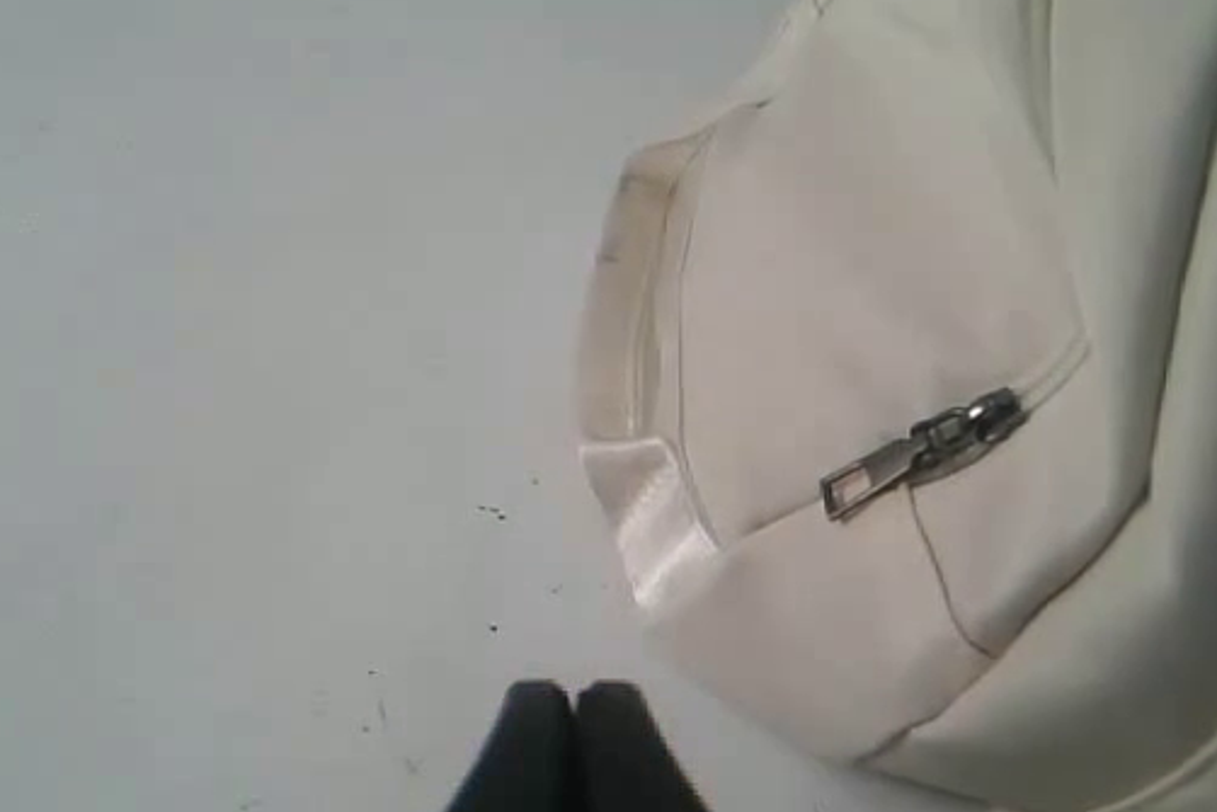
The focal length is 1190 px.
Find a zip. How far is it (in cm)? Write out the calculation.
Position in the image: (946, 442)
Endpoints: (822, 496), (1025, 409)
Apparent size = √((1025 − 822)² + (496 − 409)²) = 221 px
Real size ≈ 4.4 cm
Distance from the camera = focal length × real size / apparent size = 1190 × 4.4 / 221 = 23.7 cm
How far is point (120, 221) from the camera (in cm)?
44.0
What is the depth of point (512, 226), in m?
0.427
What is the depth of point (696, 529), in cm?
27.4
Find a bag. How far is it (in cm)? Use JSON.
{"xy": [958, 372], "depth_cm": 22.8}
